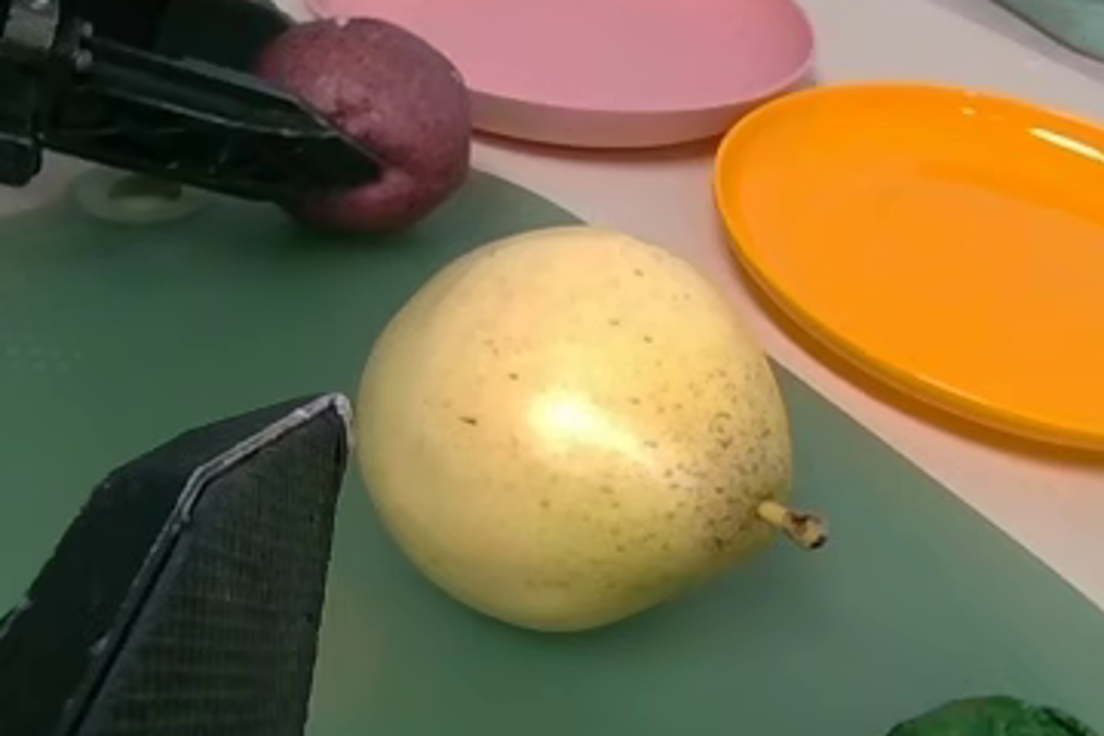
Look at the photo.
farther from camera: the pale yellow pear or the pink plate? I'd go with the pink plate.
5.2 inches of clearance, enough for the pale yellow pear? Return a boolean. true
